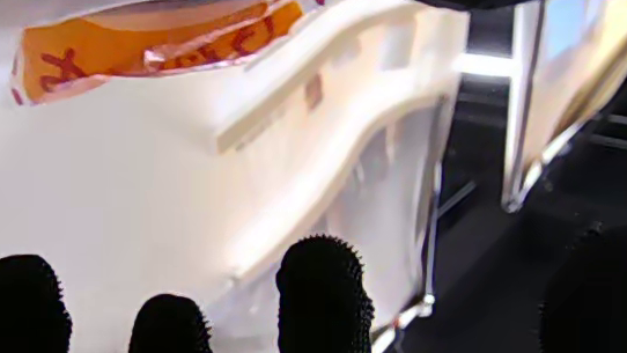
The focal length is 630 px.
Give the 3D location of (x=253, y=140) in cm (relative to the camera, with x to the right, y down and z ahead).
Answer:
(-7.6, -4.3, 78.7)

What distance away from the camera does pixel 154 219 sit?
63.3 cm

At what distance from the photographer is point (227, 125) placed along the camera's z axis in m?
0.746

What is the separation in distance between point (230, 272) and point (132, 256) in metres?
0.164

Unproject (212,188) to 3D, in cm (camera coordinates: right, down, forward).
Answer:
(-11.6, 1.3, 71.4)

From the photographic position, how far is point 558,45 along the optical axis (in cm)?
190.2

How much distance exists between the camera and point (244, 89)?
775 mm

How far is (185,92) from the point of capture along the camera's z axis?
2.239 ft

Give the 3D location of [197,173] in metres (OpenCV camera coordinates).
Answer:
(-0.129, -0.004, 0.692)

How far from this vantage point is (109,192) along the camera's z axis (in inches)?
23.19

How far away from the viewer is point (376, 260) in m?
1.192

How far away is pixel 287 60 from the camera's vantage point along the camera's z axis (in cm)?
84.8

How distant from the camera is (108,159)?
1.925 feet
